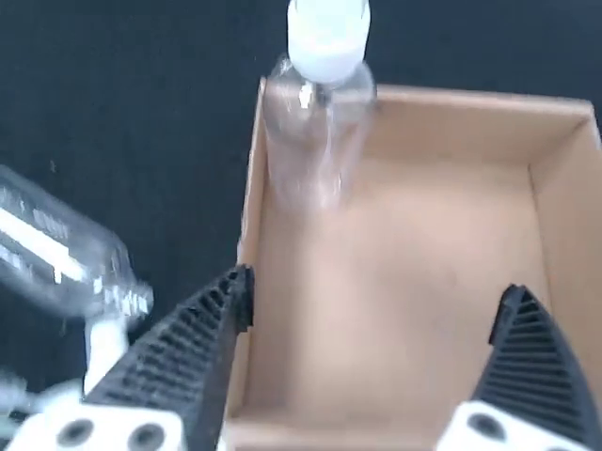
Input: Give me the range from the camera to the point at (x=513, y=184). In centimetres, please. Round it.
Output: 24 cm
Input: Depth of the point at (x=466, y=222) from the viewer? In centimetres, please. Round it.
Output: 23 cm
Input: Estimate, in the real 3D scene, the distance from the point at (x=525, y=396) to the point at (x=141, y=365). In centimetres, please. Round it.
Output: 8 cm
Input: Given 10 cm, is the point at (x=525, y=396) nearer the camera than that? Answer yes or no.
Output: Yes
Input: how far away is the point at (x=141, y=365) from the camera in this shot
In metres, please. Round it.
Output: 0.09 m
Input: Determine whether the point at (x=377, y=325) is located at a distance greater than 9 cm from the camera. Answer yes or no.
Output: Yes
